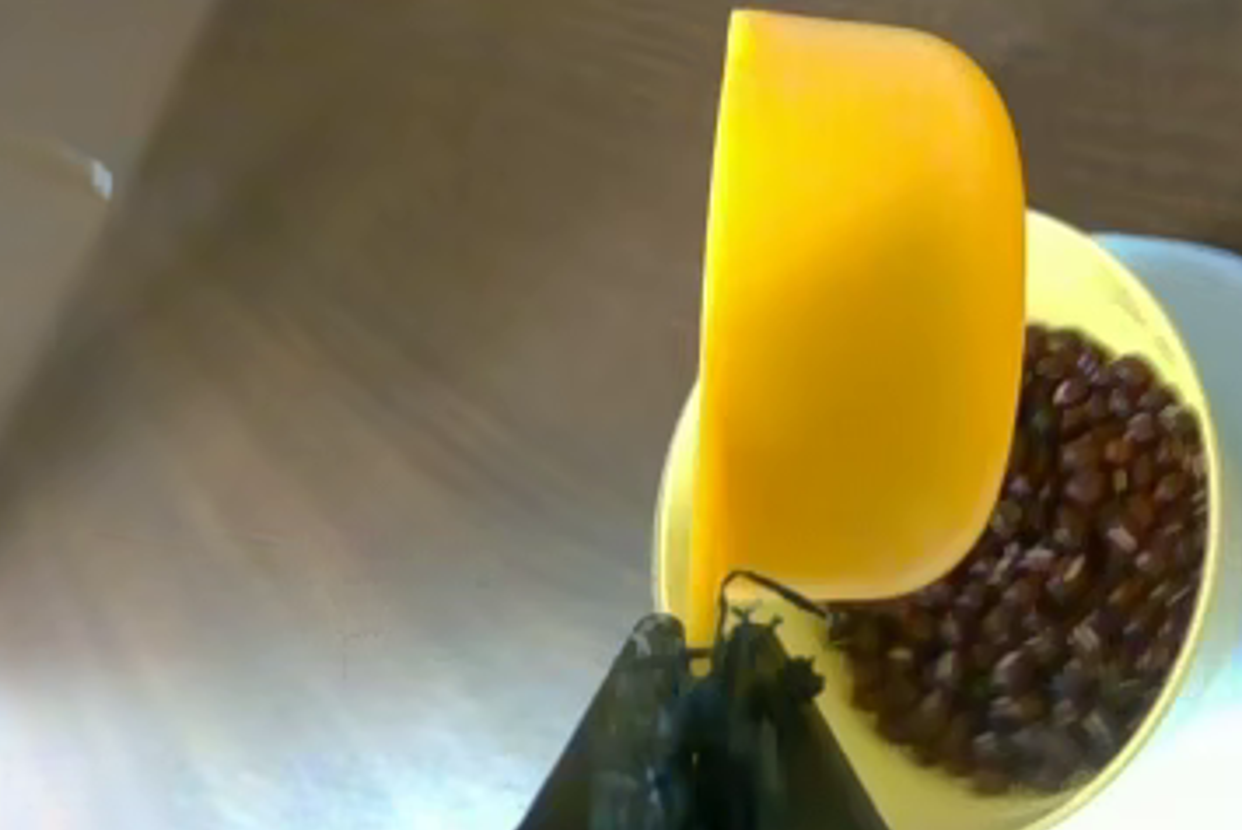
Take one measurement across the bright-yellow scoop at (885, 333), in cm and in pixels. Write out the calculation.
Physical span ≈ 3.1 cm
Endpoints: (705, 324), (1020, 341)
Span in the image = √((1020 - 705)² + (341 - 324)²) = 315 px
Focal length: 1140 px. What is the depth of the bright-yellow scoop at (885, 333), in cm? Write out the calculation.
Distance = focal length · physical span / span in the image = 1140 · 3.1 / 315 = 11.2 cm
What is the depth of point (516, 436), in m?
0.430
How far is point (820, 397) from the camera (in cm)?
10.5
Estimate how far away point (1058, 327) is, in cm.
24.2
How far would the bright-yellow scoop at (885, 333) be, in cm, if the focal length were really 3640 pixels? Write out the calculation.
Distance = focal length · physical span / span in the image = 3640 · 3.1 / 315 = 35.8 cm
